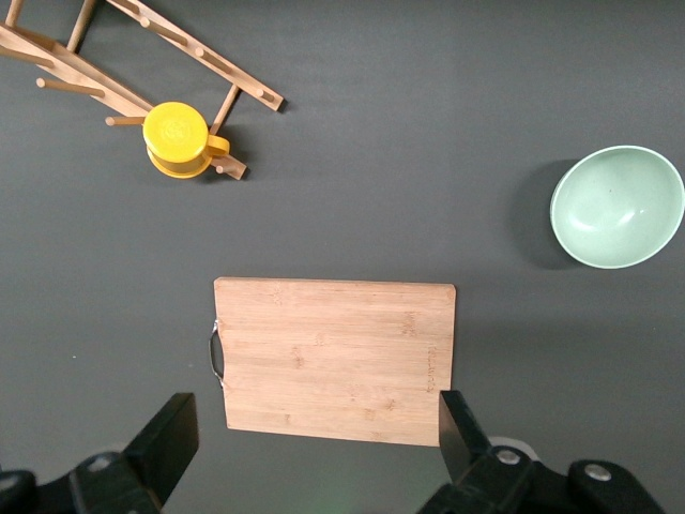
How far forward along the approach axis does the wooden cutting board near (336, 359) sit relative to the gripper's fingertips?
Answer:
407 millimetres.
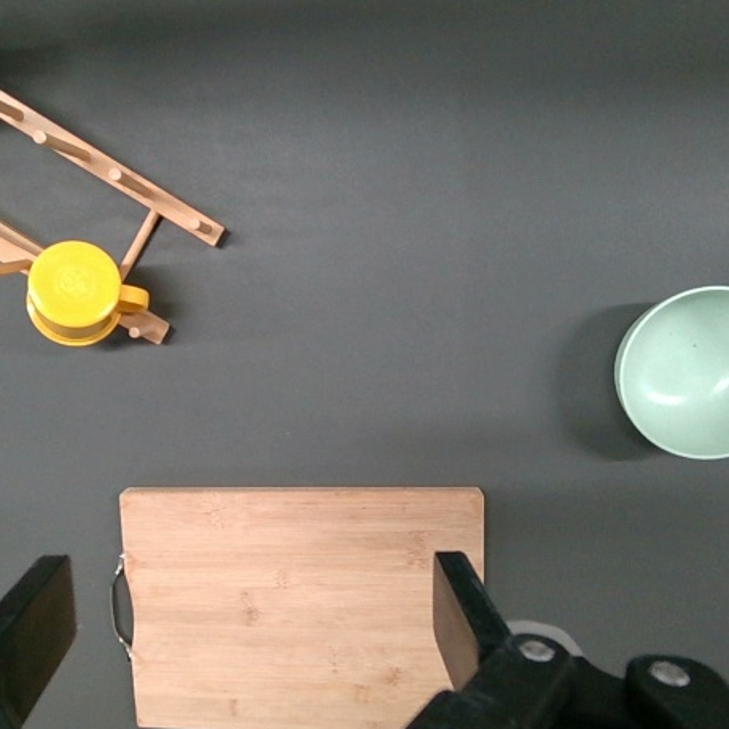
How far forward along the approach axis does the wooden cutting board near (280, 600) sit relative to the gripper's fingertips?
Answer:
388 millimetres.
